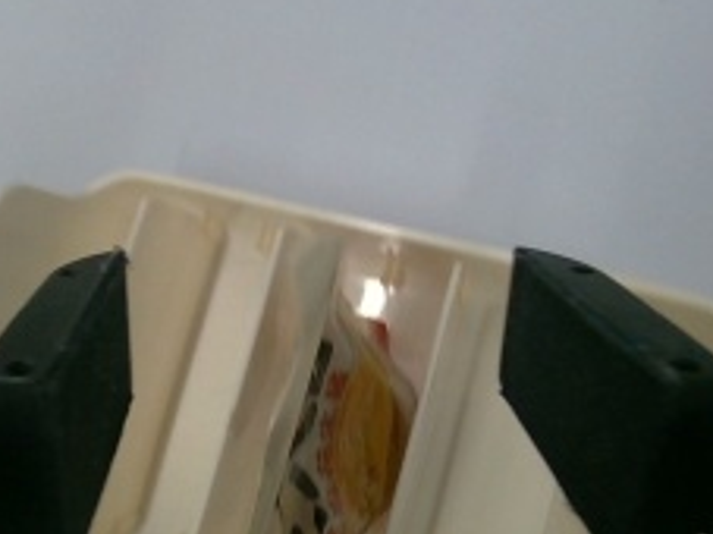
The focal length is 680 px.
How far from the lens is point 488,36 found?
274mm

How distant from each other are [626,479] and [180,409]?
213 millimetres

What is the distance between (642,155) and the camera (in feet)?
0.847

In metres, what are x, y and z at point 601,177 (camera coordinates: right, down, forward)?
(0.085, -0.032, 0.259)

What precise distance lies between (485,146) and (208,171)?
0.365 feet

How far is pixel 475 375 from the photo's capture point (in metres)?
0.251

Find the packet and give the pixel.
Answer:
[343,435]

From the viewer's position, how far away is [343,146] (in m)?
0.276

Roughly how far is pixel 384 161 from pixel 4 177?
0.178 meters

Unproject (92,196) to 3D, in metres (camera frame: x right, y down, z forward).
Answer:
(-0.094, -0.025, 0.232)

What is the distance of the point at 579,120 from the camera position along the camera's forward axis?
0.263m

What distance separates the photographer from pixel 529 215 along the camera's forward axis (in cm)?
26.1

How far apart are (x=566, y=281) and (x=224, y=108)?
0.220 m

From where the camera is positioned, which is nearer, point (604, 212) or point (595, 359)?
point (595, 359)

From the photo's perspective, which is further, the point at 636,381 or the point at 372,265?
the point at 372,265

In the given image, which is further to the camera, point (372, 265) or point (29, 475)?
point (372, 265)

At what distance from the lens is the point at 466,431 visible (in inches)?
9.77

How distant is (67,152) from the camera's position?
11.63 inches
